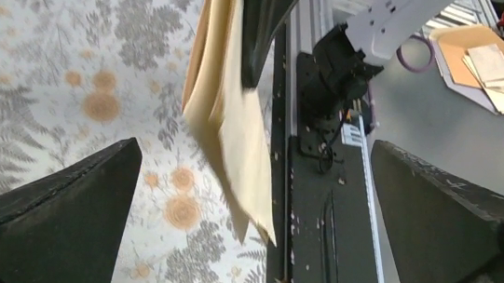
The Euclidean distance from the gripper fingertips to the letter at pixel 226,104 is 4.3 centimetres.
